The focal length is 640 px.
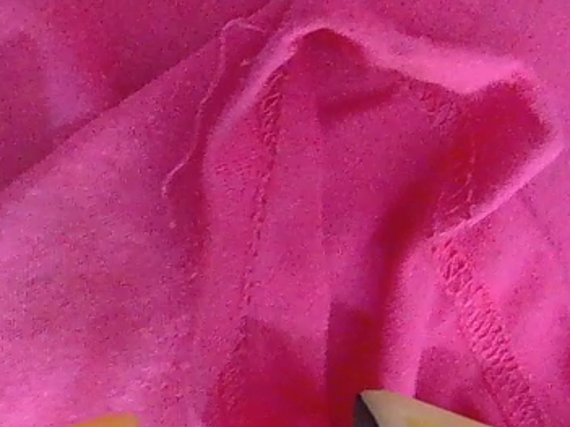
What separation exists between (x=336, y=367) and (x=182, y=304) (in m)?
0.033

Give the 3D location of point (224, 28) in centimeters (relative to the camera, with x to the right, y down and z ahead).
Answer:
(-0.9, -2.9, 9.9)

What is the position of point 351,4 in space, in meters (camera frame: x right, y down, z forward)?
(0.010, -0.033, 0.101)

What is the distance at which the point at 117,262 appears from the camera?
0.366ft

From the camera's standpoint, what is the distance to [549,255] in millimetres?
132

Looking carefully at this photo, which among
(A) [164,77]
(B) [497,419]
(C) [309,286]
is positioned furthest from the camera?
(B) [497,419]

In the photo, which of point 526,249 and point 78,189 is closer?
point 78,189

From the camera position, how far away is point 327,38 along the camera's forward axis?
0.338 ft

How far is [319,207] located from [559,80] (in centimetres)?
4.9

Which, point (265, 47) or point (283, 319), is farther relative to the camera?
point (283, 319)

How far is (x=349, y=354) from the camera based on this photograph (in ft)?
0.413

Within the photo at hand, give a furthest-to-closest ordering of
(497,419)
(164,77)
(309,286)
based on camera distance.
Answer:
(497,419)
(309,286)
(164,77)

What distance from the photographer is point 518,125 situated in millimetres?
113

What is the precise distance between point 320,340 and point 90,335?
0.043 m

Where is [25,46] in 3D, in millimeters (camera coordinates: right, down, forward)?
(-39, -25, 93)

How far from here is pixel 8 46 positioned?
0.093m

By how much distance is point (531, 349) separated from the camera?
14.1cm

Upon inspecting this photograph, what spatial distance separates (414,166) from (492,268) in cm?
3.0

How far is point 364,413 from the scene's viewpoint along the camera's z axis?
8.6 centimetres

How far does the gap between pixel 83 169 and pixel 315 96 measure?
0.133 ft

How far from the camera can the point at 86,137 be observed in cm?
10.1

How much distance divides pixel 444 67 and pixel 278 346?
0.192 ft
